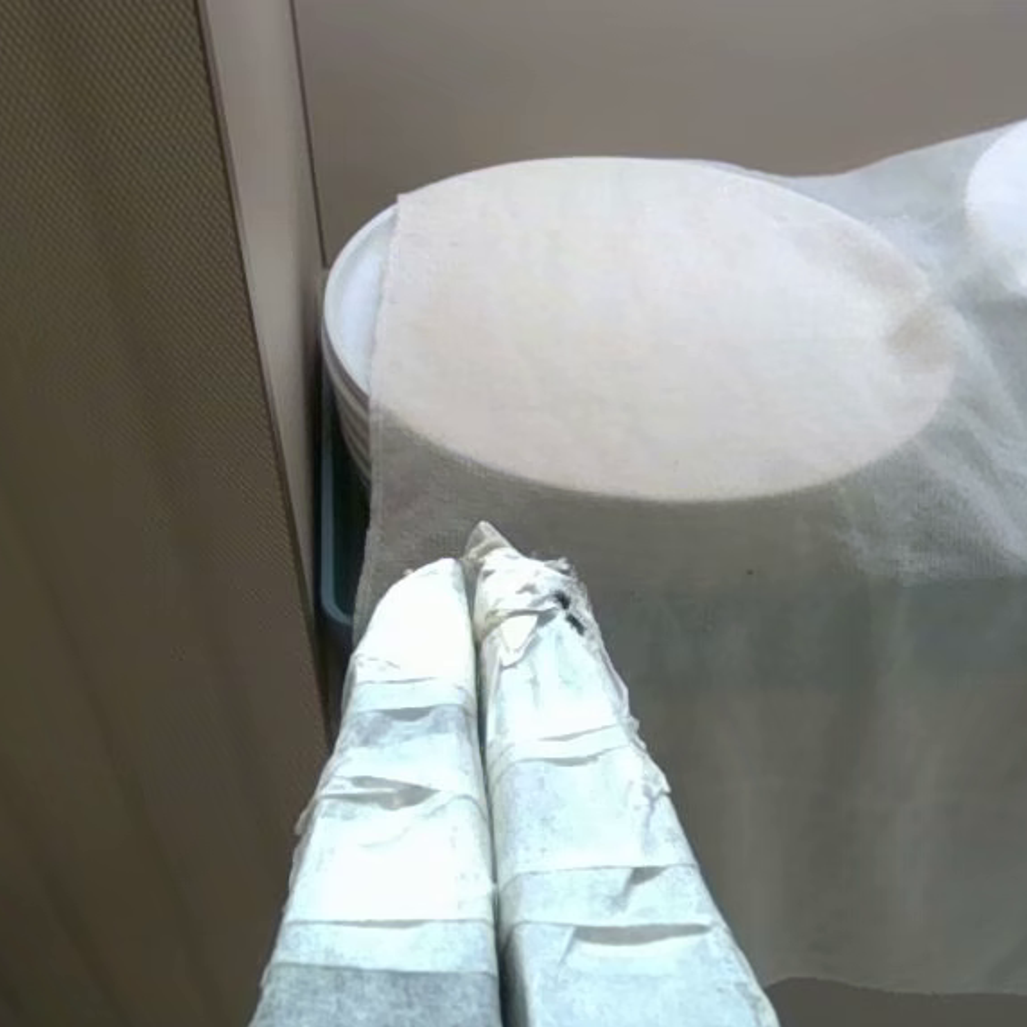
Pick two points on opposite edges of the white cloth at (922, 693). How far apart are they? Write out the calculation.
Actual size ~ 39.7 cm
Edge pixels: (922, 149), (922, 993)
Size in pixels = 993 - 149 = 844 px
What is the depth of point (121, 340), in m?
0.29
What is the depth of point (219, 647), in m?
0.36
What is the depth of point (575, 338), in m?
0.43
